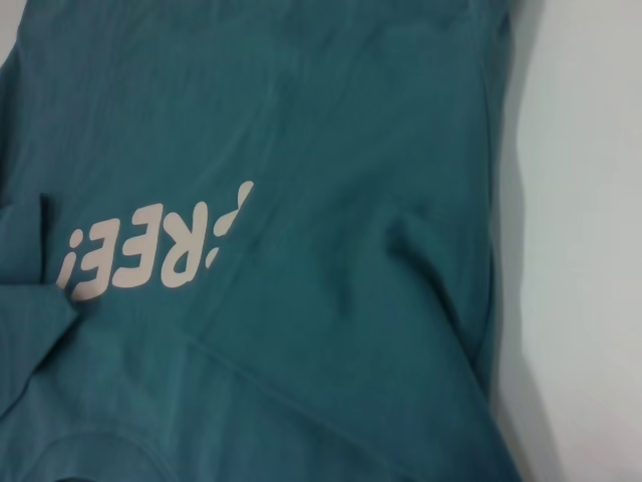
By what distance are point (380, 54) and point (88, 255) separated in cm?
23.4

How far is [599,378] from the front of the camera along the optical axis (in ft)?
0.682

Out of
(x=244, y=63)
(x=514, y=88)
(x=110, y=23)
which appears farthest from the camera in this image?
(x=110, y=23)

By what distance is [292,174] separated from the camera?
1.059 ft

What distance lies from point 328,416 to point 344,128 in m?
0.145

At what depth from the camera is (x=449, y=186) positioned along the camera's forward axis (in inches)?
10.16

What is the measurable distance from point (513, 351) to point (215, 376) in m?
0.145

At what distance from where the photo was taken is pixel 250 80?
0.378 meters

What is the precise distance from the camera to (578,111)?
9.71 inches

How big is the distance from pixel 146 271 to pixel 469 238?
20.7 cm

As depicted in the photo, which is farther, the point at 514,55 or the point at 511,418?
the point at 514,55

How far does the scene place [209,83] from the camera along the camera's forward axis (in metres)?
0.403

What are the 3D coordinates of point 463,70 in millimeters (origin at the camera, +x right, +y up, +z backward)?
(61, 77, -274)

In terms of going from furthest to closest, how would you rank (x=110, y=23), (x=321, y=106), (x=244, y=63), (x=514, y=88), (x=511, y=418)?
(x=110, y=23), (x=244, y=63), (x=321, y=106), (x=514, y=88), (x=511, y=418)

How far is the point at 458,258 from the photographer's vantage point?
0.791ft

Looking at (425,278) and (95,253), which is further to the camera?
(95,253)

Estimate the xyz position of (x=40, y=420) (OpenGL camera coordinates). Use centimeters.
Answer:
(-17.1, -10.6, -36.7)

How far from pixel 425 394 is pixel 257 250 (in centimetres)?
12.6

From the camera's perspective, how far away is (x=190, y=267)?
0.343 meters

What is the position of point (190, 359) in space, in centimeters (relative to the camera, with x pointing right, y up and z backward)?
(-7.0, -6.0, -31.3)

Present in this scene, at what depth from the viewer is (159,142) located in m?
0.411

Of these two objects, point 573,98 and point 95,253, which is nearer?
point 573,98

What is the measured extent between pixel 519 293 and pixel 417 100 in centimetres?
10.7
